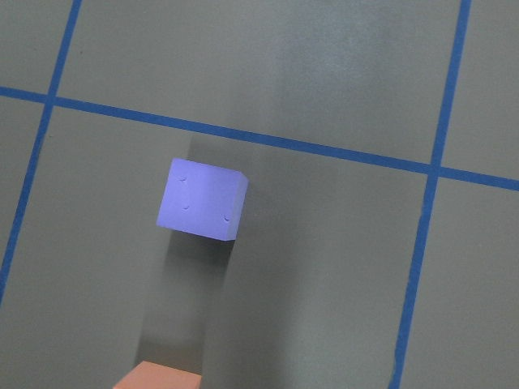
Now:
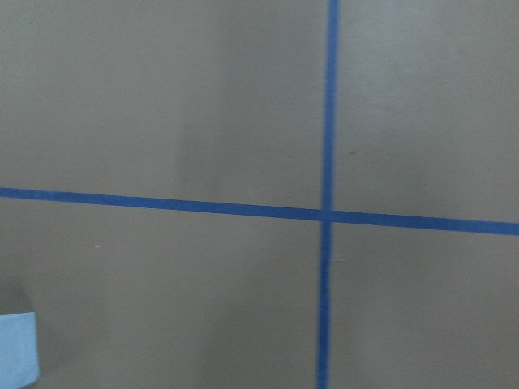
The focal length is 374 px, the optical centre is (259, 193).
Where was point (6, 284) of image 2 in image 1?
out of view
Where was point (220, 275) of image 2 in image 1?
[1, 150]
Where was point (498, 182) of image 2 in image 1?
[233, 95]
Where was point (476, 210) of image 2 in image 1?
[212, 115]
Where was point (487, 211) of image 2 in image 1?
[220, 117]
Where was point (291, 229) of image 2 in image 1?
[65, 117]
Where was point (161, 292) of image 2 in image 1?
out of view
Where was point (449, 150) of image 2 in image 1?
[201, 65]
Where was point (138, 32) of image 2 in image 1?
out of view
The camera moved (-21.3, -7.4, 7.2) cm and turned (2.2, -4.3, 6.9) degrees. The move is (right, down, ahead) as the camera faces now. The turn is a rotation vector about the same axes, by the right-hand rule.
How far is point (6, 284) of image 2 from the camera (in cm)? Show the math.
Same point in image 1: out of view, so can't triangulate
Estimated depth: about 38.7 cm
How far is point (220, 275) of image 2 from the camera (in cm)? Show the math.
Same point in image 1: (1, 150)
Lens distortion: small
Corrected for the turn = (1, 150) rotated by (-2.2, 4.3, -6.9) degrees = (39, 194)
Disparity in x = 39 - 220 = -181 px
Pixels from centre = 39 - 259 = -220 px
Depth = (focal length * move right - pixels from centre * move ahead) / disparity = (374 * (-21.3) - (-220) * 7.2) / (-181) = (-7966.2 - (-1584)) / (-181) = -6382.2 / (-181) = 35.3 cm
